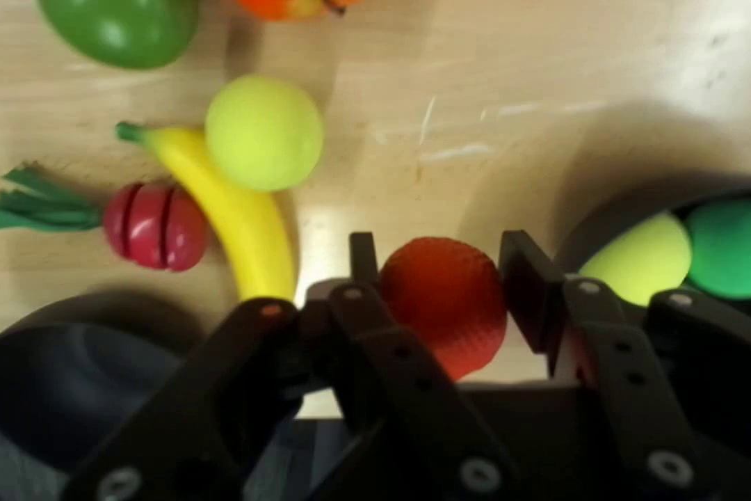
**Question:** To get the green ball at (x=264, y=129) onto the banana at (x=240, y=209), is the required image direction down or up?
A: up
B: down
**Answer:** B

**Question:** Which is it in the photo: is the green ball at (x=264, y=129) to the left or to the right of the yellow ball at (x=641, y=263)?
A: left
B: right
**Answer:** A

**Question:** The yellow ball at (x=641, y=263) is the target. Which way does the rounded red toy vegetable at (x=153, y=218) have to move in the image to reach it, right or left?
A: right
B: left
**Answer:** A

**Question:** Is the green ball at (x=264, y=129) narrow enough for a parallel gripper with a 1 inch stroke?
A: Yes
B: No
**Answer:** B

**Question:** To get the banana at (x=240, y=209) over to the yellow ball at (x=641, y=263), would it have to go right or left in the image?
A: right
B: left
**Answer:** A

